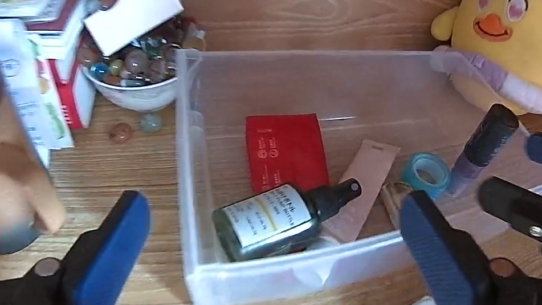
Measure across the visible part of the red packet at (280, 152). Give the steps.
Physical size ≈ 5.7 cm
Endpoints: (247, 155), (324, 150)
Size in pixels = √((324 − 247)² + (155 − 150)²) = 77 px
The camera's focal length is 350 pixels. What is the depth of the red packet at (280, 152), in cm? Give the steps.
Depth = focal length × physical size / size in pixels = 350 × 5.7 / 77 = 25.9 cm
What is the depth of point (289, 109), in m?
0.297
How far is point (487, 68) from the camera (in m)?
0.293
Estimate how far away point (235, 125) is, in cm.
29.4
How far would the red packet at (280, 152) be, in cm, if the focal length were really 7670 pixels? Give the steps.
Depth = focal length × physical size / size in pixels = 7670 × 5.7 / 77 = 567.8 cm
